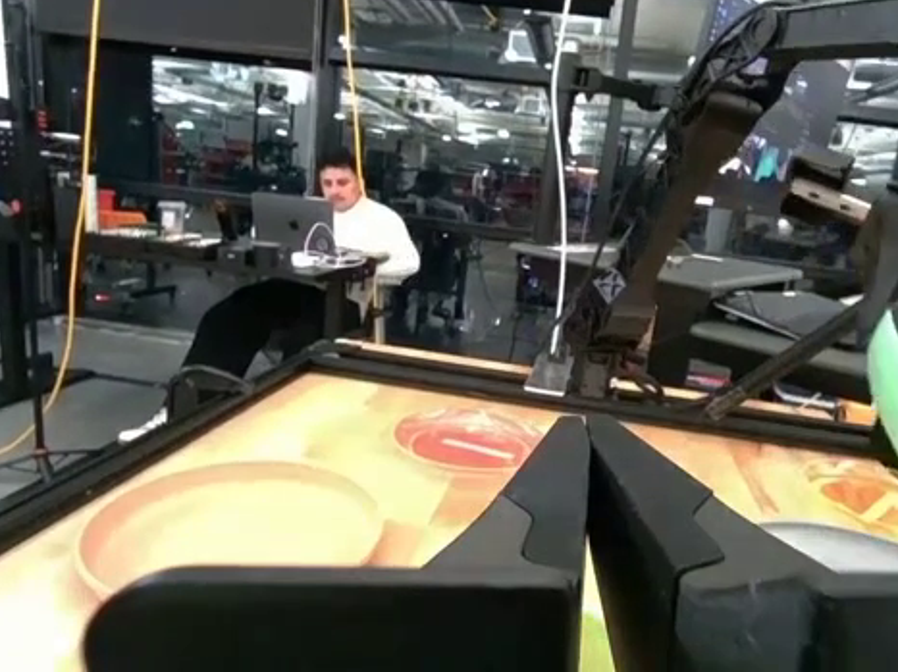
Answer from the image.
To be level with the brown plate at (239, 515), the gripper must still advance 11.8 in.
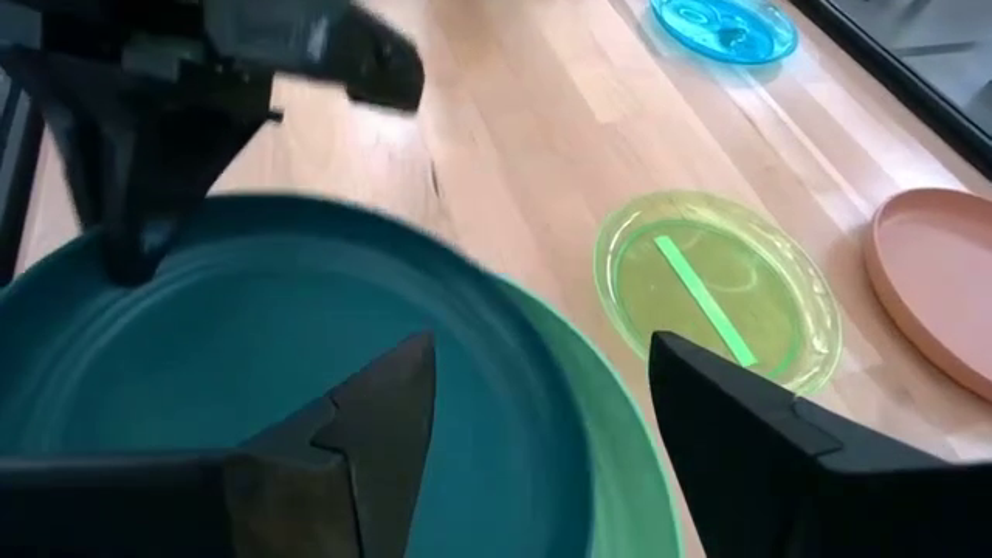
To be level with the brown plate at (927, 247), the gripper must still advance 10.6 in.
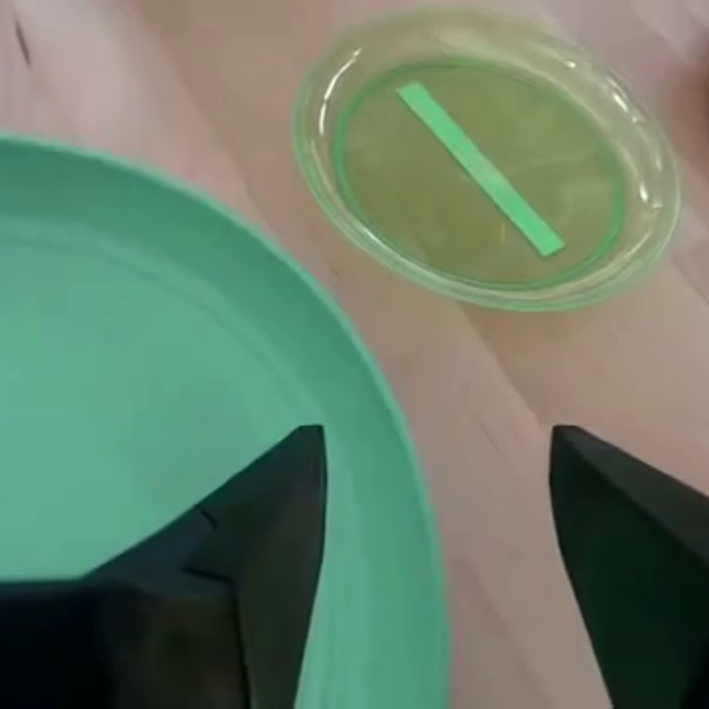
To be level with the mint green plate at (44, 343), the gripper must still advance 3.3 in.
